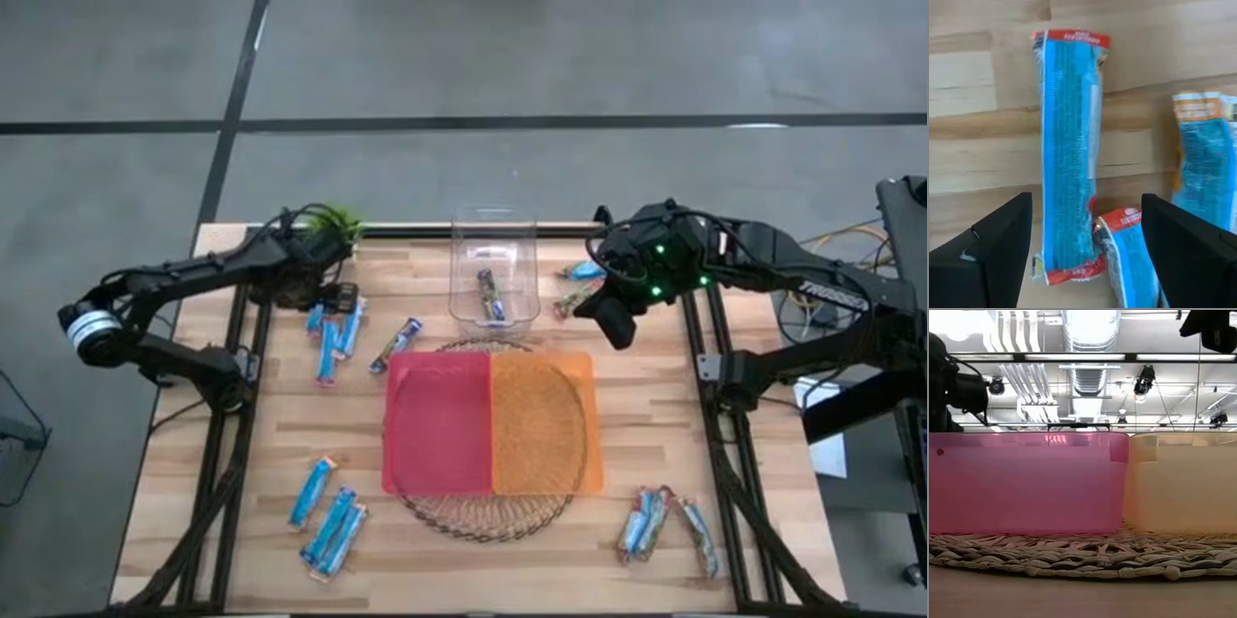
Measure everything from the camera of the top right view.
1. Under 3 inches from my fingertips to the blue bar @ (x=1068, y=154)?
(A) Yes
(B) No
(A)
